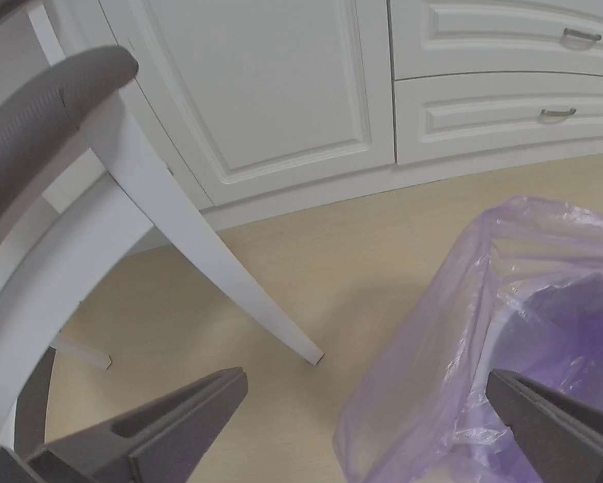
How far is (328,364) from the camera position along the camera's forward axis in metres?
0.401

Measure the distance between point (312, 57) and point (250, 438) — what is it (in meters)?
0.590

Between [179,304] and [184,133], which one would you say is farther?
[179,304]

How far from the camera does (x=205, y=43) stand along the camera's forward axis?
1.105ft

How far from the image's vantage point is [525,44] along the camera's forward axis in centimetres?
29.0

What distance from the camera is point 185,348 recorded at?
1.632 feet

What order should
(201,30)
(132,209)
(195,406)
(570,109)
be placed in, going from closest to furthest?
(195,406), (132,209), (201,30), (570,109)

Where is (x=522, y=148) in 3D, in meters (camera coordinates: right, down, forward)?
(0.517, -0.231, 0.473)

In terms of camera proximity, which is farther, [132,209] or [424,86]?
[424,86]

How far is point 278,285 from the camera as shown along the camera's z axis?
1.715ft

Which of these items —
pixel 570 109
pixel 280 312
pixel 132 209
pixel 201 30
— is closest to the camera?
pixel 132 209

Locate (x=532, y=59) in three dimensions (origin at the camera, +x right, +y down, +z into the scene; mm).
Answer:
(403, -346, 308)

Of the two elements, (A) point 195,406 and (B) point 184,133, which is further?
(B) point 184,133

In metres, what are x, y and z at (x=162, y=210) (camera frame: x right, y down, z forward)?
(-0.080, -0.017, 0.148)

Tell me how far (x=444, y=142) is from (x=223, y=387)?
55.7 cm

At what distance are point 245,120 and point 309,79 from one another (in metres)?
0.129

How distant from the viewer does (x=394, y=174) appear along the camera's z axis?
0.550 m

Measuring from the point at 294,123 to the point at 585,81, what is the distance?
641 mm

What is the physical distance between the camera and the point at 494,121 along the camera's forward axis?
0.424 metres

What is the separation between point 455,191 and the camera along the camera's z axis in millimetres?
534

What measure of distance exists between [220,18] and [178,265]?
0.520 m

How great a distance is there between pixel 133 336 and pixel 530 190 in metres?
0.978

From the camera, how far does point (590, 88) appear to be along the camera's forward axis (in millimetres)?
312
